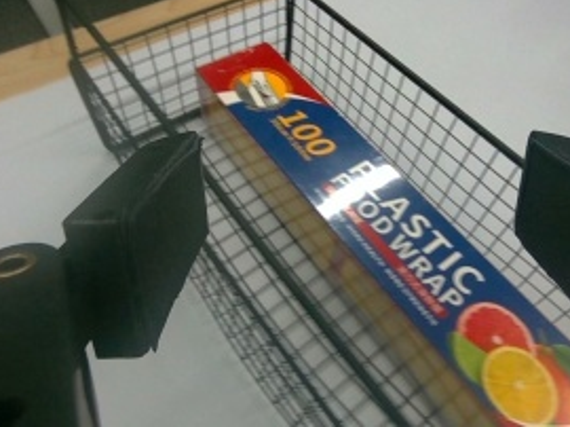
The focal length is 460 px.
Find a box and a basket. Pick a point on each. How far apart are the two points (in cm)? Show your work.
Box: at (495, 362), depth ≈ 18.7 cm
Basket: at (332, 379), depth ≈ 23.1 cm
Difference across the image ≈ 7.2 cm
Depth difference = 23.1 - 18.7 = 4.4 cm
Distance = √(difference across the image² + depth difference²) = √(7.2² + 4.4²) = 8.4 cm
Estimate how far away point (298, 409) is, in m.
0.22
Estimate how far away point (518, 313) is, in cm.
20.1
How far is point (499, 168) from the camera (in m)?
0.33
